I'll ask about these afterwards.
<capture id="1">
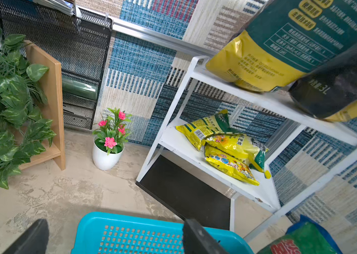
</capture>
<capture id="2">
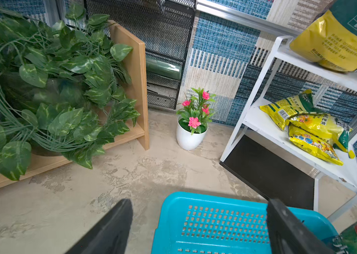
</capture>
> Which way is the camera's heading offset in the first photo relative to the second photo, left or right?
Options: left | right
right
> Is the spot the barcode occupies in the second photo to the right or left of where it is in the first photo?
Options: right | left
right
